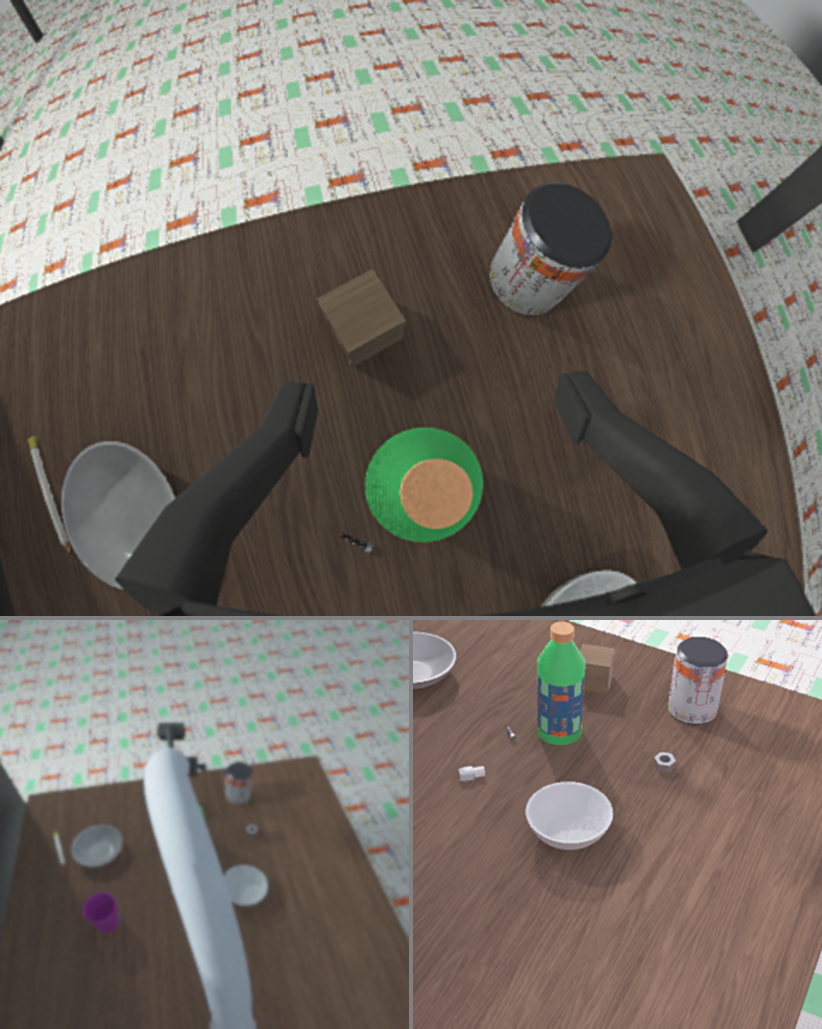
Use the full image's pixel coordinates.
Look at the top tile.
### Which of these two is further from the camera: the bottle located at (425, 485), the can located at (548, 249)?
can

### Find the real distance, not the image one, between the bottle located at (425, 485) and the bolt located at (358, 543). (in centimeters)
17.9

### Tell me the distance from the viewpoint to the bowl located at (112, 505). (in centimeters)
28.0

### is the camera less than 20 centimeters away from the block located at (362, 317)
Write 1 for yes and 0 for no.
0

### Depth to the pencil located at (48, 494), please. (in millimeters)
268

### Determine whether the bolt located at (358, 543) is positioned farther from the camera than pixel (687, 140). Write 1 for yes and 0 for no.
0

